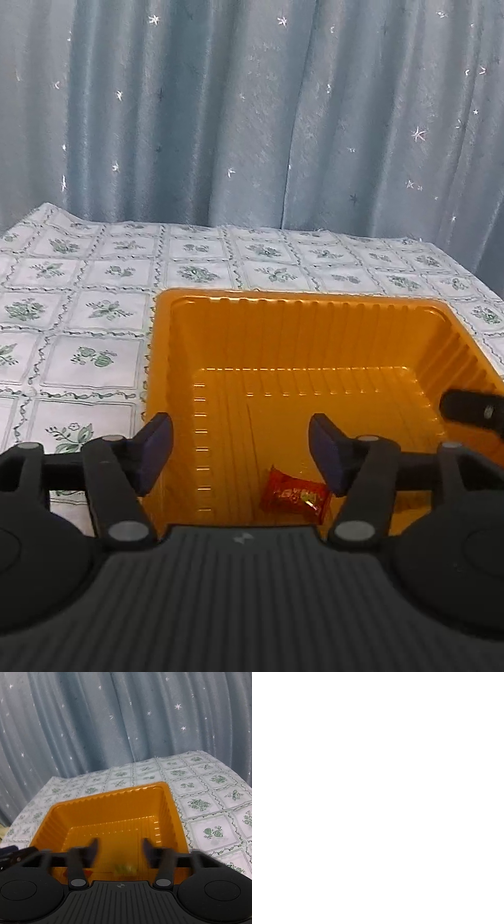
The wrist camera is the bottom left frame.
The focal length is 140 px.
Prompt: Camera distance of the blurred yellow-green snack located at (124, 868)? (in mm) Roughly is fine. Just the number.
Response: 222

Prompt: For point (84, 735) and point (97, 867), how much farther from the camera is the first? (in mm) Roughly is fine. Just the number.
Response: 417

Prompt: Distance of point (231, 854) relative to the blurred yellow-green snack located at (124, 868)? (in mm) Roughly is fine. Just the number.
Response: 187

